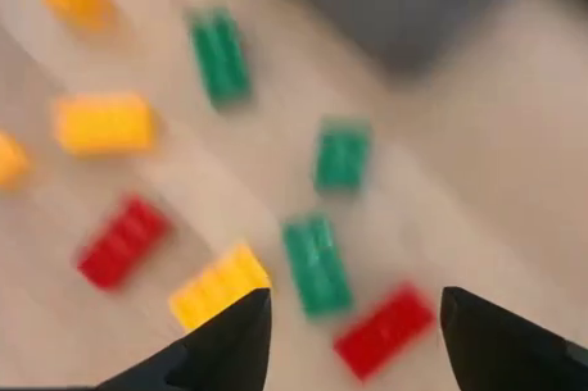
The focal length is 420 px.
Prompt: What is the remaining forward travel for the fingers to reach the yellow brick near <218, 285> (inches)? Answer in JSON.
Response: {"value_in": 5.4}

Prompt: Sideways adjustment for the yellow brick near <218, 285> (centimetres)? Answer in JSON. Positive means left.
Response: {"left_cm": 7.1}

